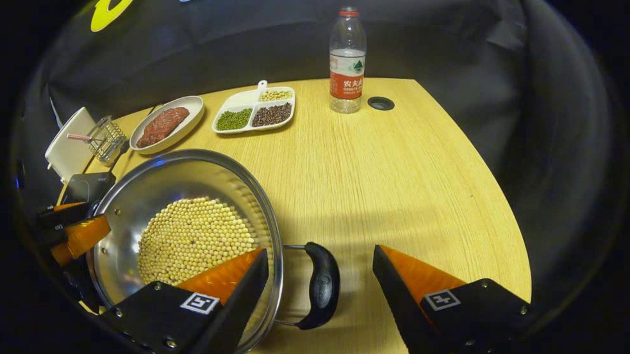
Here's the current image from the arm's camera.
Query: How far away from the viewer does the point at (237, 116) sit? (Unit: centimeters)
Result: Depth: 34.7 cm.
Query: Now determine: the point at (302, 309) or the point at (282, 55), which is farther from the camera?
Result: The point at (282, 55) is further.
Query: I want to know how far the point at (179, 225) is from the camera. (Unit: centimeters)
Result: 20.7 cm or so.
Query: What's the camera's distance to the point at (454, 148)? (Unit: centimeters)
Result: Maybe 26.5 cm.
